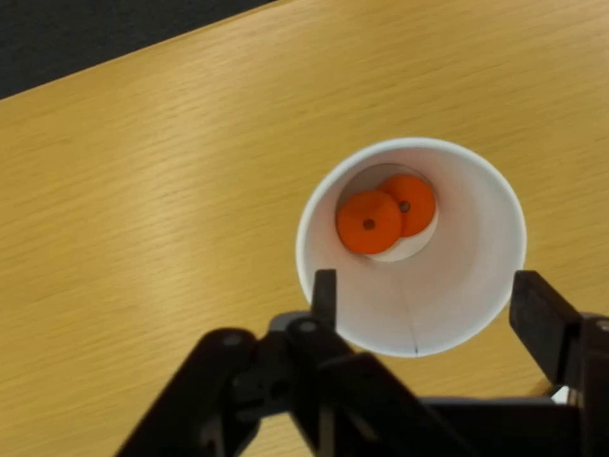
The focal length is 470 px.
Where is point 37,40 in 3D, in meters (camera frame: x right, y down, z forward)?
(-0.711, -0.503, 1.309)

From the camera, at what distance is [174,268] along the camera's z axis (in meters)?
0.304

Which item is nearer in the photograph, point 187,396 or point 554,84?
point 187,396

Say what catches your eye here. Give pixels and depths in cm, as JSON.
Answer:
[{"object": "white cup", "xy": [495, 253], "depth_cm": 19.6}]

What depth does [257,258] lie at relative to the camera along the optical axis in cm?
29.7

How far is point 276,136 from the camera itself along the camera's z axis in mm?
284

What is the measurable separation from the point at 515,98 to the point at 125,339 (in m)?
0.288

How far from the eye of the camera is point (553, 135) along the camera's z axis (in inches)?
10.50

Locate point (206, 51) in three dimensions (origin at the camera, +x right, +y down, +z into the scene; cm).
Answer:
(-5.7, -10.4, 28.0)

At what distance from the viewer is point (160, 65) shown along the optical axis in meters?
0.284

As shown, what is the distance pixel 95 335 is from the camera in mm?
317

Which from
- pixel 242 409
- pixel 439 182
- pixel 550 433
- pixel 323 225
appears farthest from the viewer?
pixel 439 182

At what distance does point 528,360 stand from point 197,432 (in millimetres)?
265

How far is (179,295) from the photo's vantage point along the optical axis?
0.306 metres

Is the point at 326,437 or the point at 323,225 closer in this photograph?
the point at 326,437

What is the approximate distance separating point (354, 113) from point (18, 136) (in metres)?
0.206

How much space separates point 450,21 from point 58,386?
1.123ft

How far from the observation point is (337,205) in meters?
0.274
